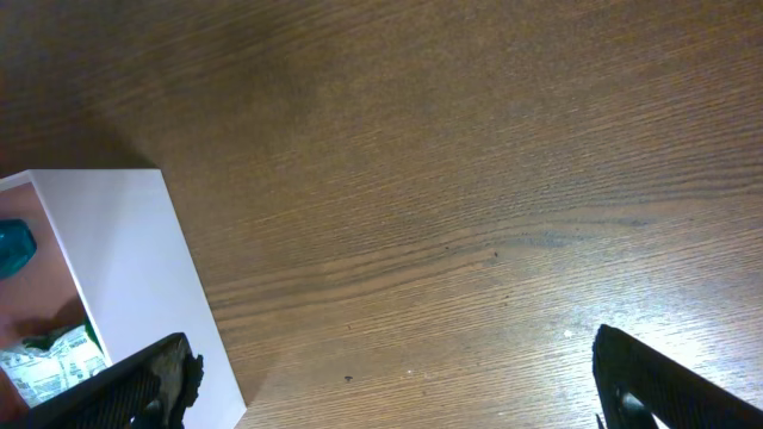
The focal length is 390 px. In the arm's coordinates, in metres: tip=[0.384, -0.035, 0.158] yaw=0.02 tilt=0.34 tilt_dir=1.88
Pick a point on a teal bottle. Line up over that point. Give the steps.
Teal bottle: pixel (19, 256)
Where the gripper would land: (404, 240)
Offset right in the picture ≈ -0.280 m
Offset up in the picture ≈ -0.017 m
Picture right, in the arm's axes = (cos(yaw), sin(yaw)) = (cos(0.02), sin(0.02)) = (1.000, 0.020)
Picture up, in the arm's axes = (-sin(yaw), cos(yaw)) = (-0.020, 1.000)
Move = offset right × picture right + offset up × picture up = -0.280 × (1.000, 0.020) + (-0.017) × (-0.020, 1.000) = (-0.280, -0.023) m
Goal = tip + move = (0.384, -0.035) + (-0.280, -0.023) = (0.104, -0.058) m
Length of the move = √((-0.280)² + (-0.023)²) = 0.281 m
Lined up to begin with (within 0.02 m)? 0.281 ≥ 0.02, so no
